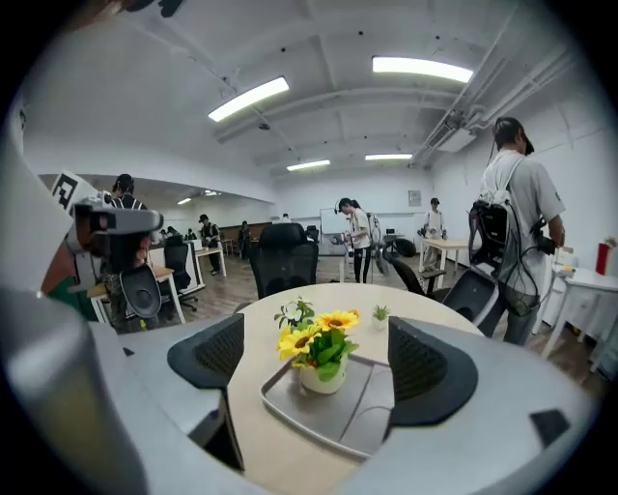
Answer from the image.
For the point at <363, 229> and the point at <270, 140>, which is farther from the camera?
I think the point at <270, 140>.
The point at <197, 146> is how far from the camera? [m] Round it.
Roughly 2.4 meters.
Checking: how far is the point at <395, 135> from my camera right now? [m] Round it.
The point at <395, 135> sits about 3.1 meters away.
Could you work out the distance between the point at <418, 177> and the point at <197, 146>? [m] Round it.
6.7 meters or so.
How far are the point at <363, 229> and the point at <395, 135> from each other? [m] Round it.
roughly 3.5 meters
The point at <336, 233> to the point at <270, 140>, how far? [m] Round it.
Straight line: 3.7 meters.
